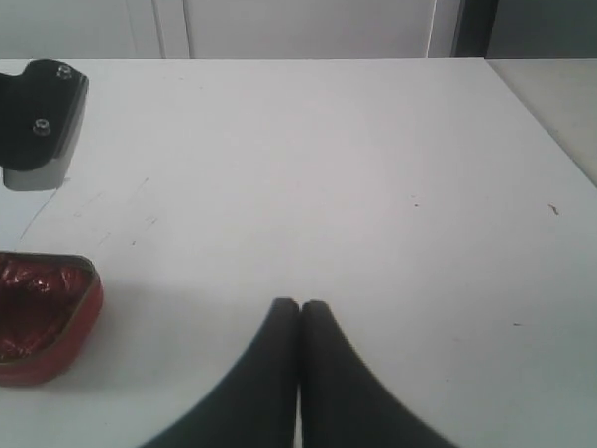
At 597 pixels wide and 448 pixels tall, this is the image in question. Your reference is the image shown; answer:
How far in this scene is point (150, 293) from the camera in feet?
1.136

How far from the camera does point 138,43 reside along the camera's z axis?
872 millimetres

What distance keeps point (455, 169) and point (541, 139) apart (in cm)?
11.1

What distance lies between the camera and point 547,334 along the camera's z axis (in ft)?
1.010

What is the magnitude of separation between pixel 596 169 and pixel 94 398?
17.51 inches

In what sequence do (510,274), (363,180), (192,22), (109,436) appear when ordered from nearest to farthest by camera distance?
(109,436), (510,274), (363,180), (192,22)

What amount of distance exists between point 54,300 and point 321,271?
6.88 inches

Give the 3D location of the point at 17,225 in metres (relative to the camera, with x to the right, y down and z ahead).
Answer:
(-0.230, 0.001, 0.405)

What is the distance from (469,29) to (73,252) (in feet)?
2.224

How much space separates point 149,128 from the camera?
532 millimetres

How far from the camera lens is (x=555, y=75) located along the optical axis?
0.546 m

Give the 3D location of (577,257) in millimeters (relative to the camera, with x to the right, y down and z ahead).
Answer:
(204, 24, 360)

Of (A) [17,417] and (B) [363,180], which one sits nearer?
(A) [17,417]

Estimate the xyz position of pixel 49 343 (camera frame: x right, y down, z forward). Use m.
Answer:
(-0.140, 0.067, 0.282)

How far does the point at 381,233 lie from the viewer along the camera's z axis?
1.269 ft

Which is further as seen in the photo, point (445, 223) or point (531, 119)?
point (531, 119)

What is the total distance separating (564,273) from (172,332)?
0.896ft

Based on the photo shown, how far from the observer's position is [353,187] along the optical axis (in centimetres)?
43.8

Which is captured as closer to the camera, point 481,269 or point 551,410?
point 551,410

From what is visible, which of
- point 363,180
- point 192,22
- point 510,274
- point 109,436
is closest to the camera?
point 109,436

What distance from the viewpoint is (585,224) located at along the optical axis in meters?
0.388

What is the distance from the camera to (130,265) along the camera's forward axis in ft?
1.211

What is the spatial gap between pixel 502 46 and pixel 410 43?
17.4 cm
